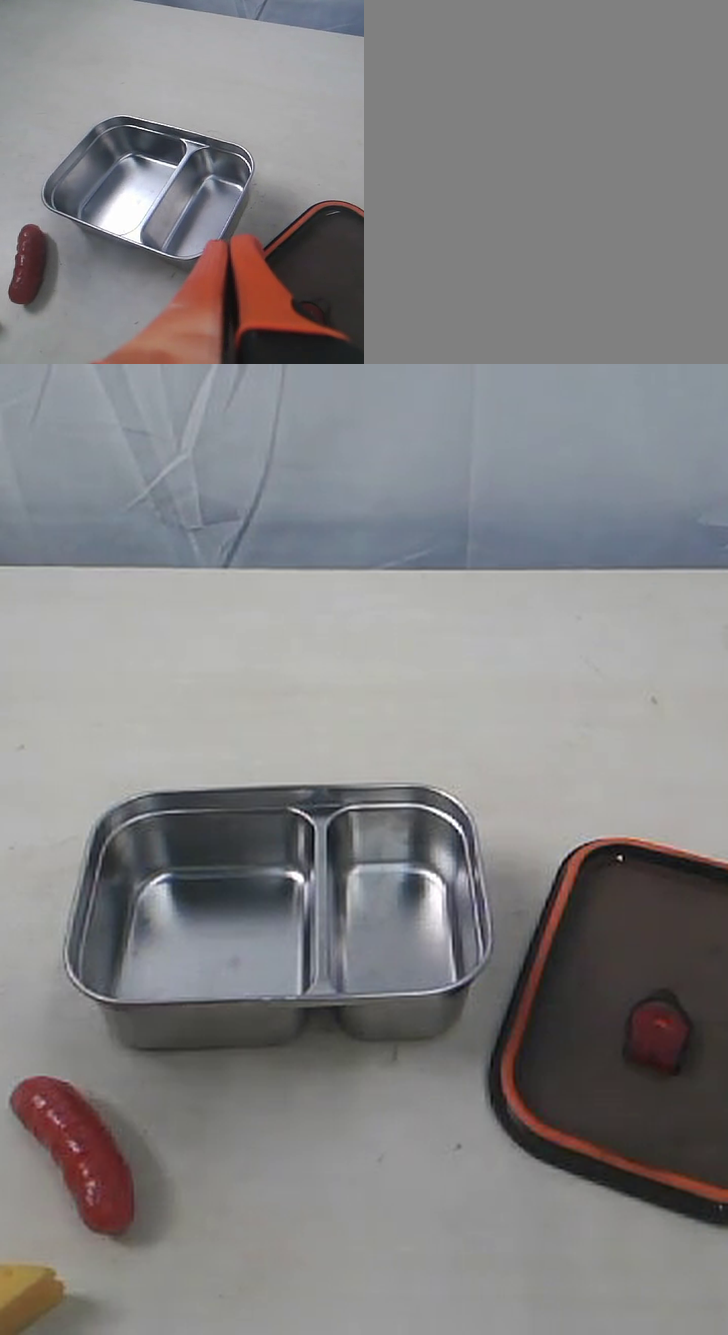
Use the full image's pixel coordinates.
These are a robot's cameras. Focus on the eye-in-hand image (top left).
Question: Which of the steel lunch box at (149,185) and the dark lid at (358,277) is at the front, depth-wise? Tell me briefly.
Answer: Looks like the dark lid.

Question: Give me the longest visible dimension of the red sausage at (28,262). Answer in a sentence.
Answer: I'd say 8.8 cm.

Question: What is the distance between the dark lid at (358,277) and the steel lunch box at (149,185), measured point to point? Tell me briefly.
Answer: Roughly 26.3 cm.

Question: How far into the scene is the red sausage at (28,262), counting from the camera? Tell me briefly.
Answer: Looks like 40.2 cm.

